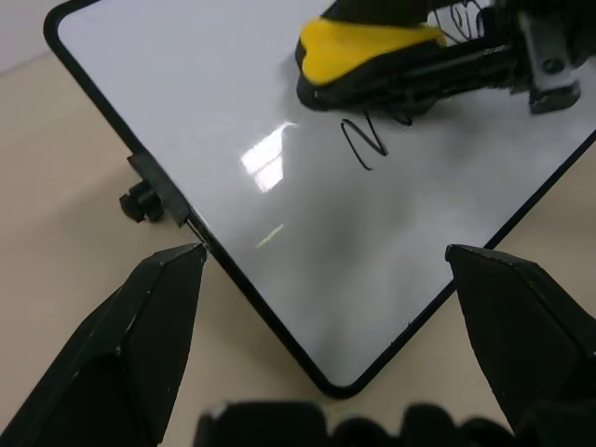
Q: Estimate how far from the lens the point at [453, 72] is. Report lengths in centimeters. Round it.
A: 14 cm.
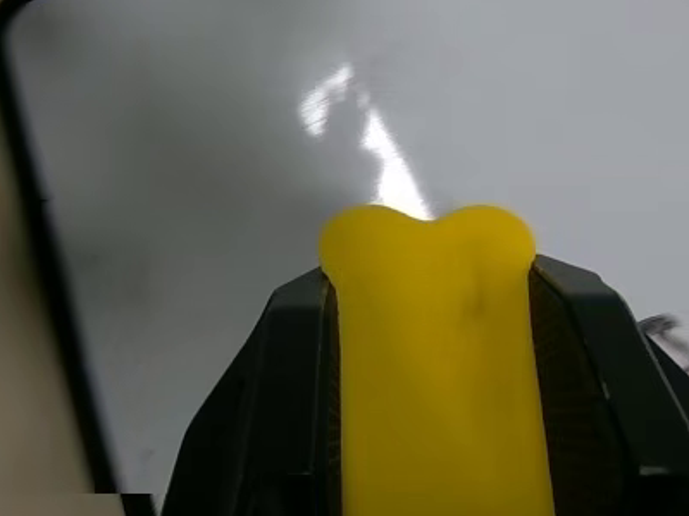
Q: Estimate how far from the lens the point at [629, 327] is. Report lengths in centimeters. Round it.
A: 7 cm.
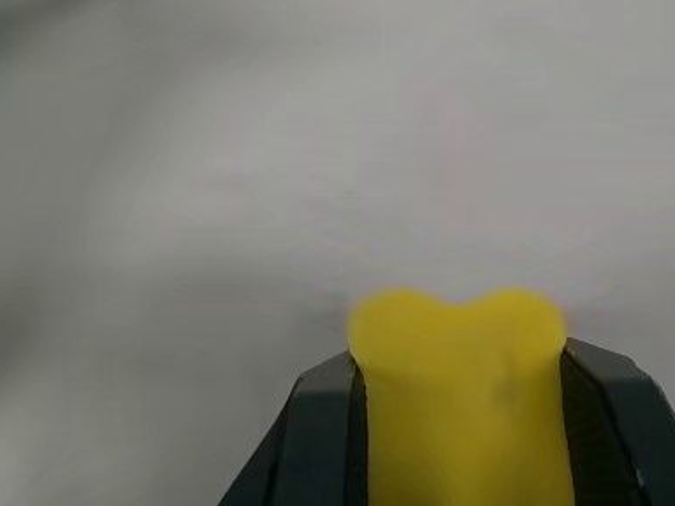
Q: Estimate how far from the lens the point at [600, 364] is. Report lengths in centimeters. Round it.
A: 8 cm.
